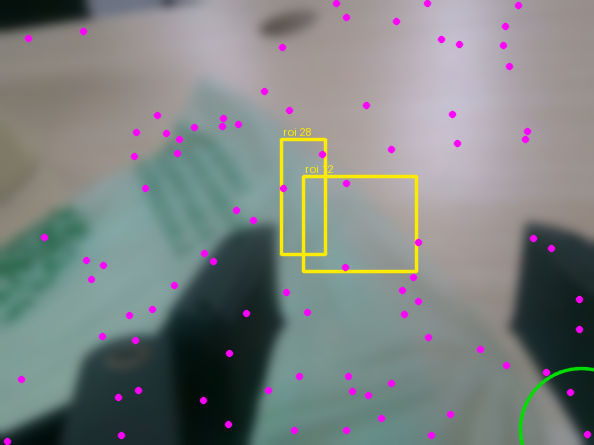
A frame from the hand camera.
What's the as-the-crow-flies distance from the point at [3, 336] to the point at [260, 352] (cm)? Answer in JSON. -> {"answer_cm": 18.1}
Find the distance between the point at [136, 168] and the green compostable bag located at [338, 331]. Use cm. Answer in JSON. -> {"answer_cm": 16.2}
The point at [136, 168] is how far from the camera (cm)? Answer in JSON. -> {"answer_cm": 28.5}
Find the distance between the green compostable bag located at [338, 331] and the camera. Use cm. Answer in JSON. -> {"answer_cm": 18.0}
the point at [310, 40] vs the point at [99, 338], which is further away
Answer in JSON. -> {"answer": "point at [310, 40]"}
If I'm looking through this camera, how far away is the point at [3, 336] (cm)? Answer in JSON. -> {"answer_cm": 22.4}
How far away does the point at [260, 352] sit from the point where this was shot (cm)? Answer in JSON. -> {"answer_cm": 8.8}
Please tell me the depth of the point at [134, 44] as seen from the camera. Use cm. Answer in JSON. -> {"answer_cm": 46.8}
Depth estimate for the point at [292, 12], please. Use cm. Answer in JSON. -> {"answer_cm": 42.9}
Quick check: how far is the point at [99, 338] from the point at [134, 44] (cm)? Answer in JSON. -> {"answer_cm": 33.9}
